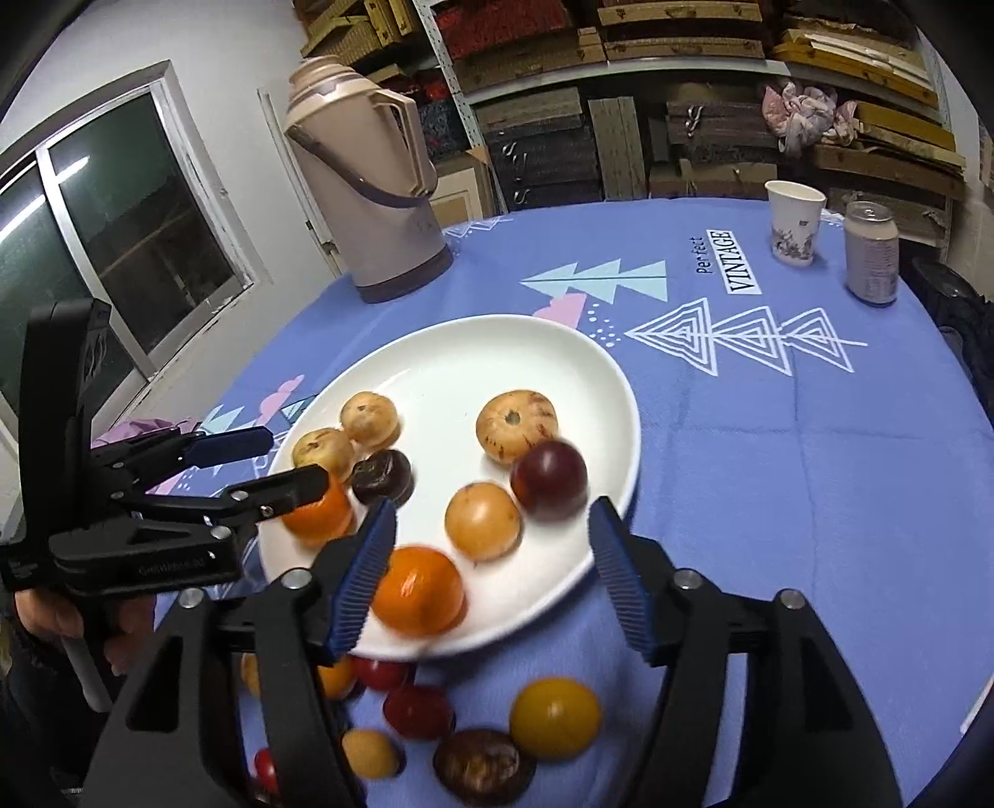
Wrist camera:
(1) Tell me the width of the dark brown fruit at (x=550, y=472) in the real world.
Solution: I'd say 3.7 cm.
